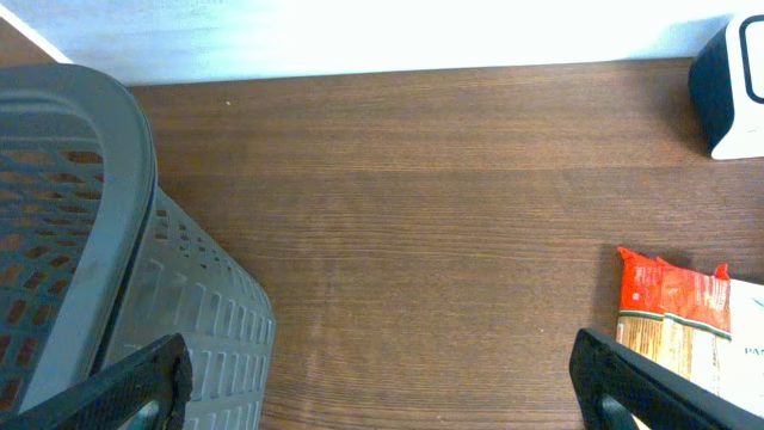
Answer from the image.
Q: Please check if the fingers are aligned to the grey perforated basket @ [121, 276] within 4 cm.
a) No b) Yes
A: a) No
